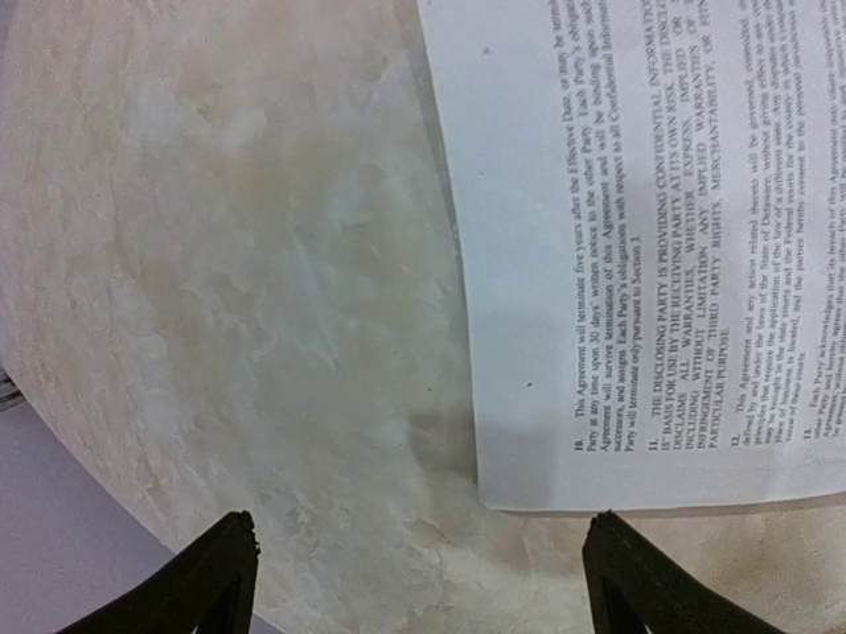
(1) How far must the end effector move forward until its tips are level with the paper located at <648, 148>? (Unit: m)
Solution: The paper located at <648, 148>: 0.055 m.
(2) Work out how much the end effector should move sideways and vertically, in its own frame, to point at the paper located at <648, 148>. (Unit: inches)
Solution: It's 2.5 in to the right and 3.2 in up.
